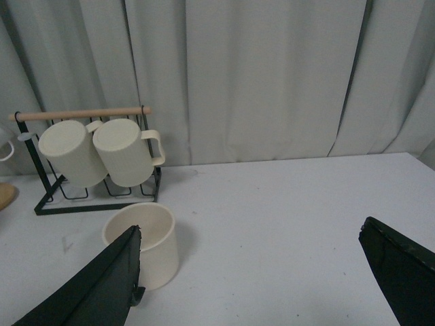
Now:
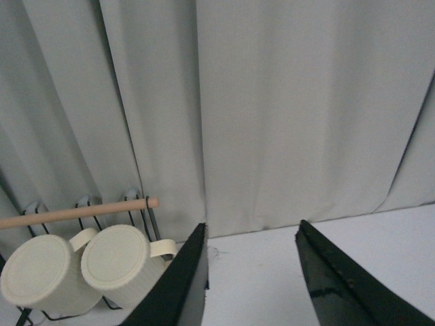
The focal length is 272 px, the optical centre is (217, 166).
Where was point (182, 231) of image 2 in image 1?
[170, 152]
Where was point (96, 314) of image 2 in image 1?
[100, 200]
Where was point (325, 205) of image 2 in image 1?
[285, 141]
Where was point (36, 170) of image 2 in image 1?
[63, 84]
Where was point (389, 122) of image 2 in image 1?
[332, 69]
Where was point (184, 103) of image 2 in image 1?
[175, 38]
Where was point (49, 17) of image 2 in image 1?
out of view
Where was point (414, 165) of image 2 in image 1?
[356, 110]
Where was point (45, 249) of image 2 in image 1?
[68, 127]
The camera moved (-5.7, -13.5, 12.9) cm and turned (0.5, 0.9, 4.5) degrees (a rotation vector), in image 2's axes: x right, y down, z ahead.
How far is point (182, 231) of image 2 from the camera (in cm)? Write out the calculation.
Match in image 1: (170, 152)
Lens distortion: small
With the camera's turn undone = (170, 152) rotated by (-0.5, -0.9, -4.5) degrees = (165, 158)
Shift in y = 158 − 231 = -73 px
Pixels from centre = 158 − 166 = -8 px
Depth = (focal length × move down − pixels from centre × move ahead) ÷ shift = (272 × (-13.5) − (-8) × 12.9) ÷ (-73) = (-3672 − (-103.2)) ÷ (-73) = -3568.8 ÷ (-73) = 48.9 cm
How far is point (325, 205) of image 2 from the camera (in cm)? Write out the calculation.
Match in image 1: (285, 141)
Lens distortion: small
With the camera's turn undone = (285, 141) rotated by (-0.5, -0.9, -4.5) degrees = (278, 138)
Shift in y = 138 − 205 = -67 px
Pixels from centre = 138 − 166 = -28 px
Depth = (focal length × move down − pixels from centre × move ahead) ÷ shift = (272 × (-13.5) − (-28) × 12.9) ÷ (-67) = (-3672 − (-361.2)) ÷ (-67) = -3310.8 ÷ (-67) = 49.4 cm
